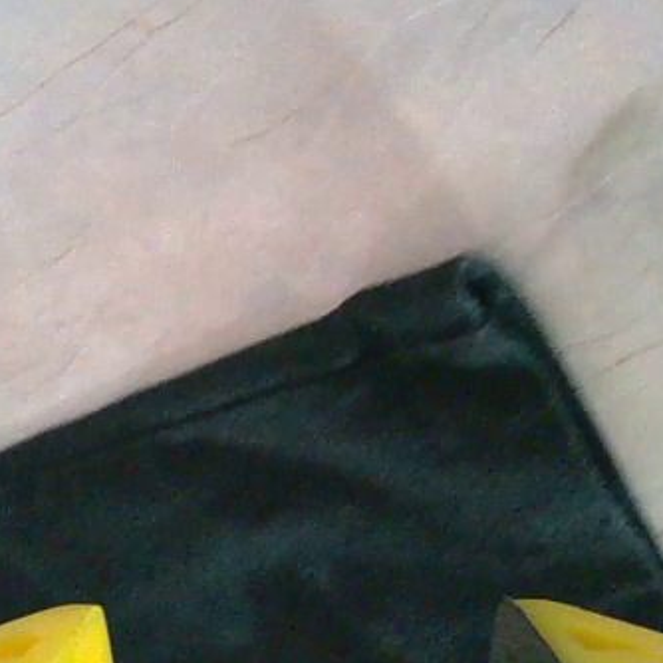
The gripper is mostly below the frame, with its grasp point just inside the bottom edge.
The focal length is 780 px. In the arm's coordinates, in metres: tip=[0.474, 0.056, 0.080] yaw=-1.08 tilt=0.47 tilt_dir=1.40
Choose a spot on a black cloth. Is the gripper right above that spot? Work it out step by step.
Black cloth: at (300, 525)
Spot straight below the gripper: (418, 482)
Offset right in the image ≈ -0.025 m
Offset up in the image ≈ -0.013 m
Image right, in the arm's axes = (cos(yaw), sin(yaw)) = (cos(-1.08), sin(-1.08)) = (0.471, -0.882)
Image up, in the arm's axes = (-sin(yaw), cos(yaw)) = (0.882, 0.471)
Move = offset right × image right + offset up × image up = -0.025 × (0.471, -0.882) + (-0.013) × (0.882, 0.471) = (-0.023, 0.016) m
Target = tip + move = (0.474, 0.056) + (-0.023, 0.016) = (0.451, 0.072) m
Distance to move = √((-0.023)² + 0.016²) = 0.028 m
Lined up (within 0.02 m)? 0.028 ≥ 0.02, so no
